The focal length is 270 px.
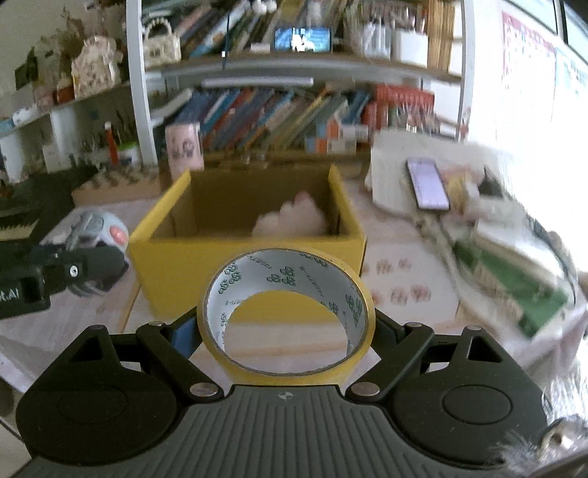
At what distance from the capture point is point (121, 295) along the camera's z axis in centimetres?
34.8

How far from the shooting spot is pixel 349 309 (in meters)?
0.128

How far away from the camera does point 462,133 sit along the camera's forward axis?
66.6 cm

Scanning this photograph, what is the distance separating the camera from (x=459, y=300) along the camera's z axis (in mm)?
328

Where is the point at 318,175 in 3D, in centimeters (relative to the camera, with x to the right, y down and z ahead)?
(5.6, -10.9, 42.8)

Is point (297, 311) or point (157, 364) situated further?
point (297, 311)

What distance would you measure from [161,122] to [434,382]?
0.882 m

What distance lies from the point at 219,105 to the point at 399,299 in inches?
27.52

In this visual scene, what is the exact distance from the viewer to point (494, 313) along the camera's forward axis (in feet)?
0.950

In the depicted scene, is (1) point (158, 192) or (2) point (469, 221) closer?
(2) point (469, 221)

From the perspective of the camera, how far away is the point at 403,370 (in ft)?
0.204

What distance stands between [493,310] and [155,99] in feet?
3.302

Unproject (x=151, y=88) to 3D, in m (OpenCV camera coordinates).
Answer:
(-0.418, -0.496, 0.701)

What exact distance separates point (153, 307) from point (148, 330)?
253mm

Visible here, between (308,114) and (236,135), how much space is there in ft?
0.727

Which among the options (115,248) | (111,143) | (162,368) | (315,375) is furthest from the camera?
(111,143)

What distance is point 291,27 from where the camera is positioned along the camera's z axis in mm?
590

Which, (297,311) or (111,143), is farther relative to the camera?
(111,143)

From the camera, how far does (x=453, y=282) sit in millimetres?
357

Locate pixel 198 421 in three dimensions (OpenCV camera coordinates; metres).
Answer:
(-0.017, 0.036, 0.045)

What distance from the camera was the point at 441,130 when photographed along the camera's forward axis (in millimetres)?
735

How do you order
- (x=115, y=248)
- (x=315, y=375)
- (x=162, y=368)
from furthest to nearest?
1. (x=115, y=248)
2. (x=315, y=375)
3. (x=162, y=368)

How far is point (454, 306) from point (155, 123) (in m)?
0.839
